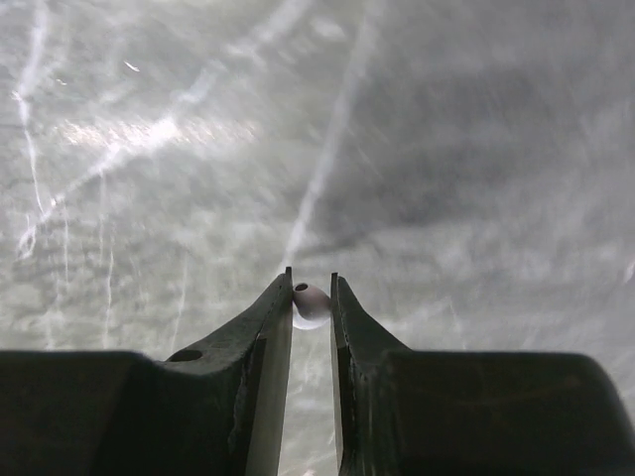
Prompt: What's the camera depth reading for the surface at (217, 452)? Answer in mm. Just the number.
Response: 63

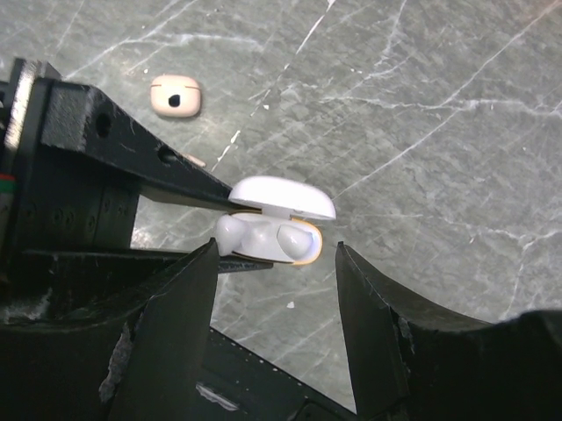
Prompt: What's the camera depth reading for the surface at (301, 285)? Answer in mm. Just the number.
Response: 430

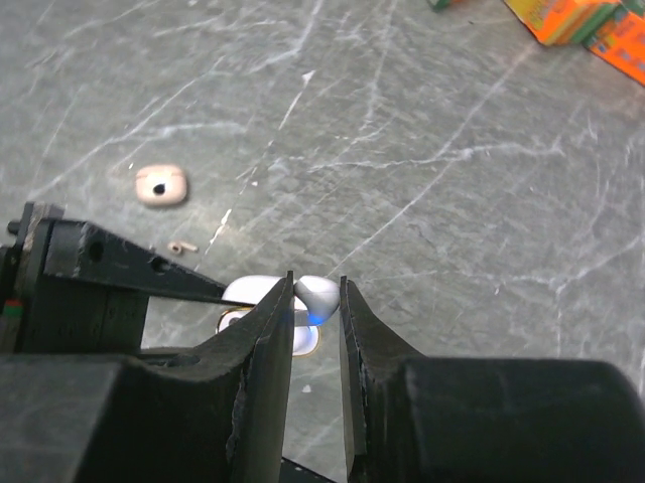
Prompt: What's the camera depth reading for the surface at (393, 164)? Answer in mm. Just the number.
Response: 511

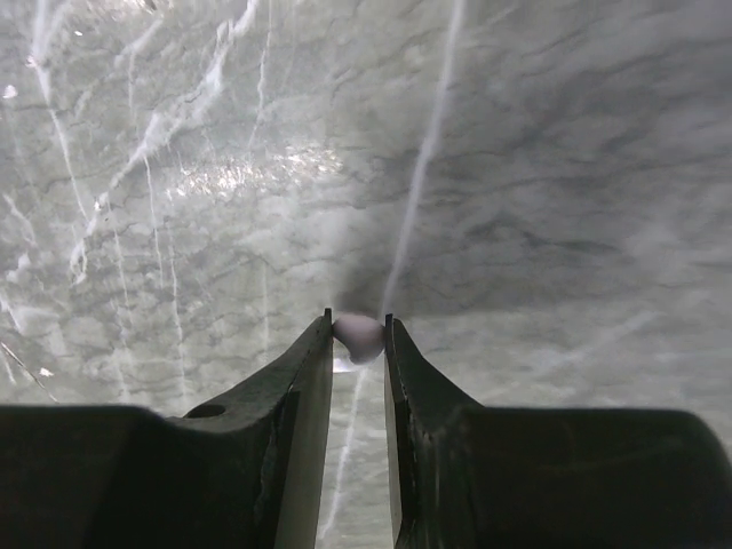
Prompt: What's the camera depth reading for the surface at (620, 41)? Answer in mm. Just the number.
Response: 101

